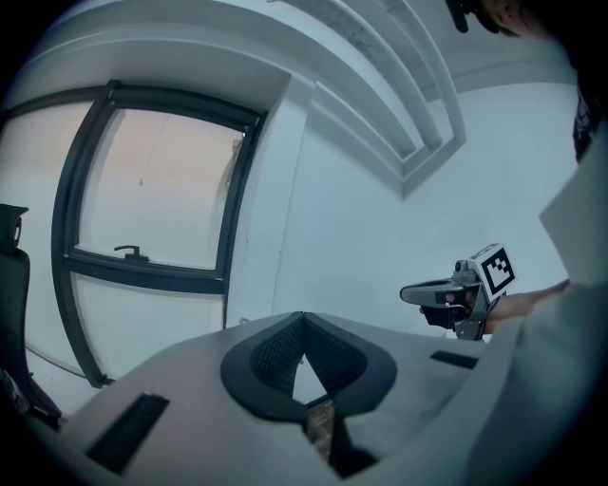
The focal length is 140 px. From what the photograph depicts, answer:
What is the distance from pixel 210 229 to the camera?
60.6 centimetres

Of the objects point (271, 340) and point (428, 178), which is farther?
point (428, 178)

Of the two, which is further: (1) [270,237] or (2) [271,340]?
(1) [270,237]

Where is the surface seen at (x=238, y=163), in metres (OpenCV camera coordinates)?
(-0.302, -0.370, 0.589)

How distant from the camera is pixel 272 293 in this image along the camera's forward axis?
0.425 metres

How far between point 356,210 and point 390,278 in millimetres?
617

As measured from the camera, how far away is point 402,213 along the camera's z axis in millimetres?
954

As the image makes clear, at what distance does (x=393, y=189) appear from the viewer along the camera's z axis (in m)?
0.880

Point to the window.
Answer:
(153,204)

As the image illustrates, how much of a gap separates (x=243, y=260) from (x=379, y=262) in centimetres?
77.7

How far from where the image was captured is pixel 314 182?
1.733 ft

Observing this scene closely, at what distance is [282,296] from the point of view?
0.495 meters

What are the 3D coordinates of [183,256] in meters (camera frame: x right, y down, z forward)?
(-0.552, 0.065, 0.549)

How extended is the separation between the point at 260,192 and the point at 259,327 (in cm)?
37.0

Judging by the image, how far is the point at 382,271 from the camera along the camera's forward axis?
85.2cm

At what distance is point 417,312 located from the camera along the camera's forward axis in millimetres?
756

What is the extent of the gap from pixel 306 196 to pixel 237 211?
30.9 cm

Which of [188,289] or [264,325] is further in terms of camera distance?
[188,289]
